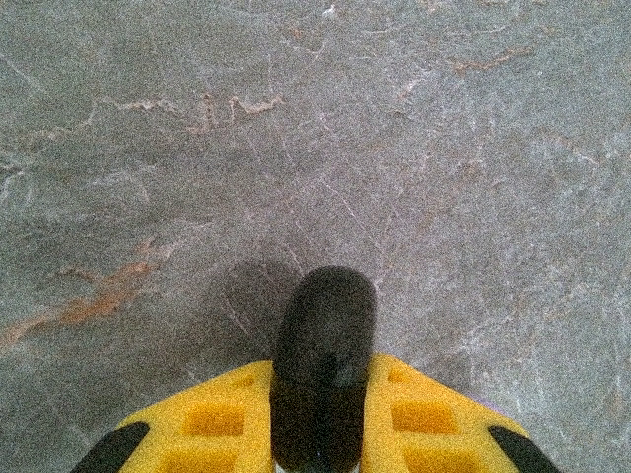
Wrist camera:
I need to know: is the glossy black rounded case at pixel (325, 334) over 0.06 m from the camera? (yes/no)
yes
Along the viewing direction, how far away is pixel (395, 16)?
0.139 m
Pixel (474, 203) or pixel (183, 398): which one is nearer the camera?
pixel (183, 398)
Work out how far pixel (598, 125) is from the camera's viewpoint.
0.202 m
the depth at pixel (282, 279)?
0.116 m
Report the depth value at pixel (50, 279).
0.089 m
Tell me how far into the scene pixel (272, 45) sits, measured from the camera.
0.116 m
